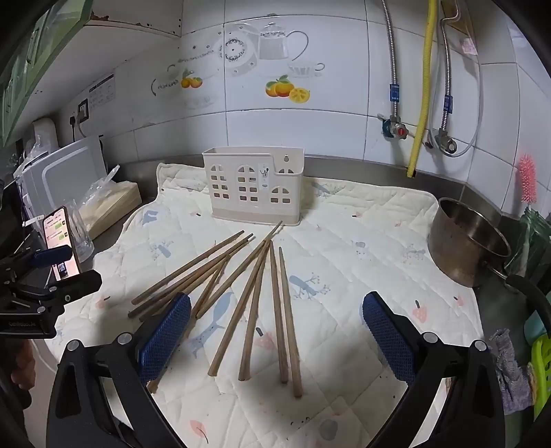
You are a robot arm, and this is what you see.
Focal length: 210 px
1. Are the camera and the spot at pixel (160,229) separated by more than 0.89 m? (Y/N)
N
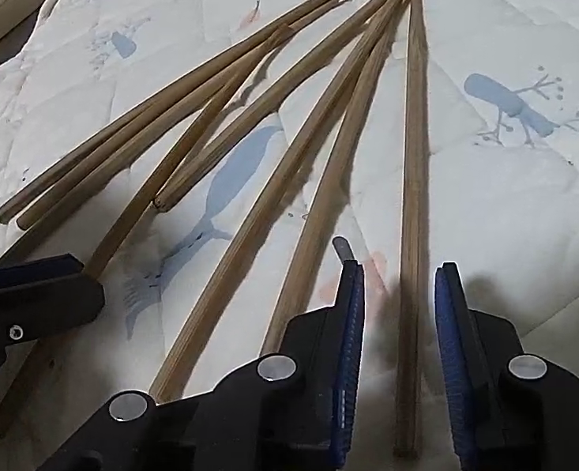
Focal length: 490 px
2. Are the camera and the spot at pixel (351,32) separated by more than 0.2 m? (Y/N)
Y
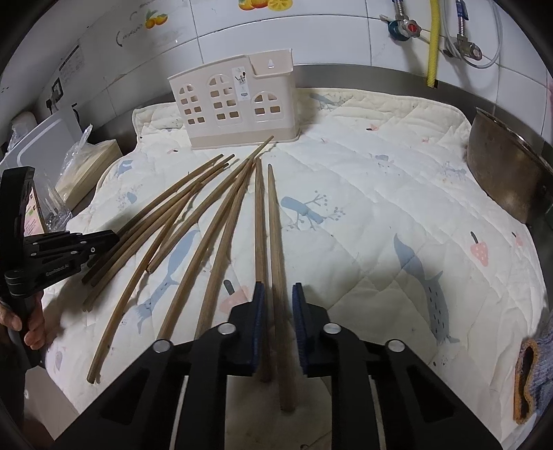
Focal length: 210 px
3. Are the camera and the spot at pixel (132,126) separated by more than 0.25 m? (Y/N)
Y
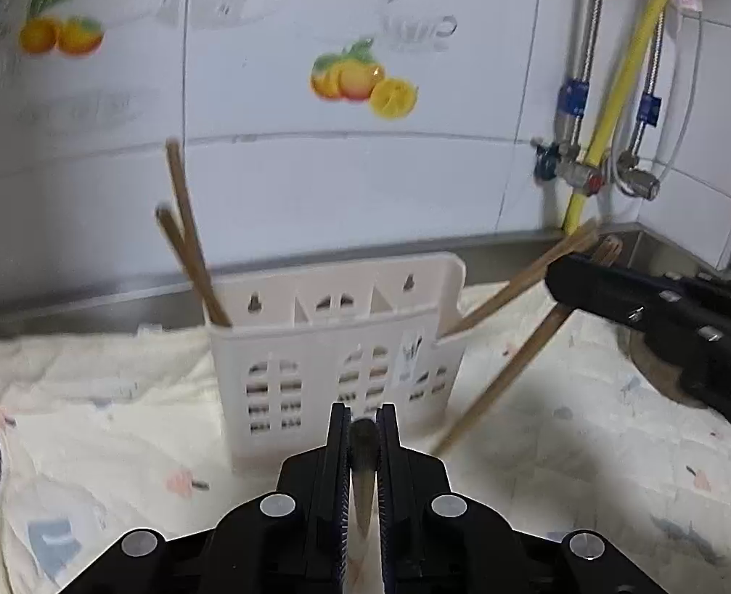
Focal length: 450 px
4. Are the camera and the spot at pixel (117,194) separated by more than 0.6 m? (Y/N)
N
